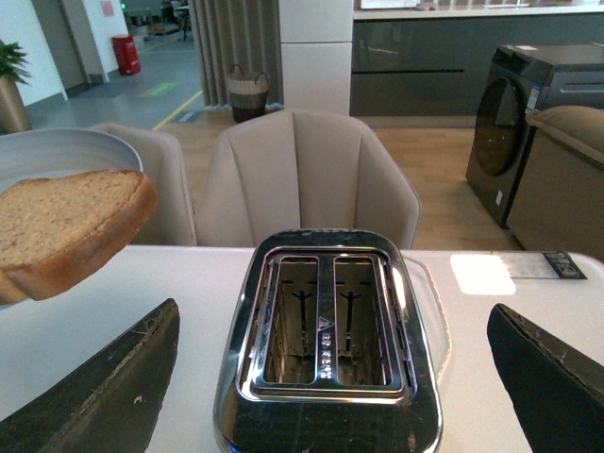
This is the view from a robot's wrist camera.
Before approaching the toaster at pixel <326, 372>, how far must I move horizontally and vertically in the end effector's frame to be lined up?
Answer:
Right: 0.3 inches; down: 5.8 inches
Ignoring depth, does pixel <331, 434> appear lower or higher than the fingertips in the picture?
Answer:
Lower
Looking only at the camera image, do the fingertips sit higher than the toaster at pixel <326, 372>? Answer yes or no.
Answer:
Yes
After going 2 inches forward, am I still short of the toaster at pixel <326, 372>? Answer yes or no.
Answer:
Yes
